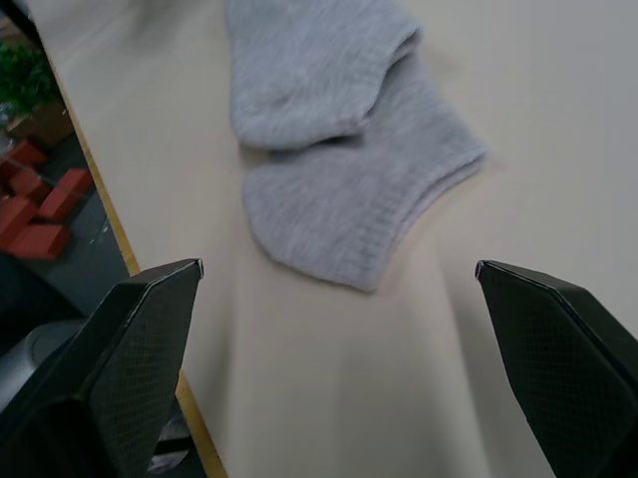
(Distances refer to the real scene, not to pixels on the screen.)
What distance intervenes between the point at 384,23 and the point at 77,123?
0.22 metres

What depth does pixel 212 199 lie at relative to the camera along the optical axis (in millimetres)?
175

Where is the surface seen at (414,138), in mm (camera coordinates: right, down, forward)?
(36, -37, 150)

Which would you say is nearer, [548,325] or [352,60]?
[548,325]

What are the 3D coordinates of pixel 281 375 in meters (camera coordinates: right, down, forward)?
(-0.012, 0.044, 0.123)

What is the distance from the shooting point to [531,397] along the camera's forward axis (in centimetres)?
7.9

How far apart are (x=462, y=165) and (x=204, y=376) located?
4.49 inches

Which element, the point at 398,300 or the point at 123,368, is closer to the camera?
the point at 123,368

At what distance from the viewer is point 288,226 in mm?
150

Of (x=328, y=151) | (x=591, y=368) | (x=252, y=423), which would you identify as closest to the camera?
(x=591, y=368)

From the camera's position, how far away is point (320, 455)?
10.7 cm

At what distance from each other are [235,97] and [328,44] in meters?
0.05

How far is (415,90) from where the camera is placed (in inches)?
6.34

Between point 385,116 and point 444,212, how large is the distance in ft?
0.17

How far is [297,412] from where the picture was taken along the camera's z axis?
0.12 meters

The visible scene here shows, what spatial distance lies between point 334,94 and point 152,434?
136mm

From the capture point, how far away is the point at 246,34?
0.734 feet

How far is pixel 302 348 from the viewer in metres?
0.12

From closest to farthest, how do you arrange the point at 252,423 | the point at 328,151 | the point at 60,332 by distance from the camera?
the point at 252,423 → the point at 328,151 → the point at 60,332

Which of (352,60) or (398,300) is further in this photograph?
(352,60)

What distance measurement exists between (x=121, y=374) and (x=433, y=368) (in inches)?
3.16

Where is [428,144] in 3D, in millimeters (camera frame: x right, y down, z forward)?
(41, -34, 146)

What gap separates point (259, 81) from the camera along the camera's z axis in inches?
7.42
